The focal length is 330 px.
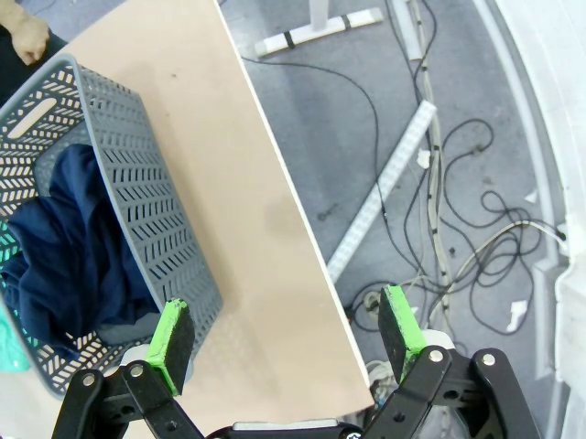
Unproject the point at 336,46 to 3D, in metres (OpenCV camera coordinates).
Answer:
(0.165, -0.689, 1.124)

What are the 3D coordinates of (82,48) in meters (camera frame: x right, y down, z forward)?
(-0.269, -0.233, 0.323)

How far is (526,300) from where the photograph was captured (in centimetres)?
121.9

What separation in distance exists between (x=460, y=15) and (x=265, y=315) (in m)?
1.385

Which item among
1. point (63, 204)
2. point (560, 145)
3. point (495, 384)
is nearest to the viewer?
point (495, 384)

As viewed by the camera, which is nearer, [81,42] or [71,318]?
[71,318]

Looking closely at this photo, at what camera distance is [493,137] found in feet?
3.681

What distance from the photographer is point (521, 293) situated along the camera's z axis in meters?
1.216

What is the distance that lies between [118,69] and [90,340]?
338 mm

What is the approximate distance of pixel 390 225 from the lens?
122.5 centimetres

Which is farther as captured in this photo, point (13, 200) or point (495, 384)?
point (13, 200)

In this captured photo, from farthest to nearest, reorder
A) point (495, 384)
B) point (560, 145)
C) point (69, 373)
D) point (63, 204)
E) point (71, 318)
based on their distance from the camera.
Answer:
point (560, 145), point (69, 373), point (63, 204), point (71, 318), point (495, 384)

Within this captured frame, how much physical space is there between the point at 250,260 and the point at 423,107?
1048mm

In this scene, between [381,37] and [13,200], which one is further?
[381,37]

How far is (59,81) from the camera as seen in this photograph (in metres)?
0.237

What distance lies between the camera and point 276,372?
37.3 centimetres

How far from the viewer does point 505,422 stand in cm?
6.1

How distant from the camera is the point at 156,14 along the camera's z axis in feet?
1.021

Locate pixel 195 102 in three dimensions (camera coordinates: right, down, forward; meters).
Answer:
(-0.103, -0.133, 0.327)

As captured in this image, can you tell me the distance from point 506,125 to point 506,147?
90mm

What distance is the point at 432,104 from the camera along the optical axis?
1123mm

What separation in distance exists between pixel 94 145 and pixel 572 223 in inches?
59.21

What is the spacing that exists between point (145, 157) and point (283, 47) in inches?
40.78
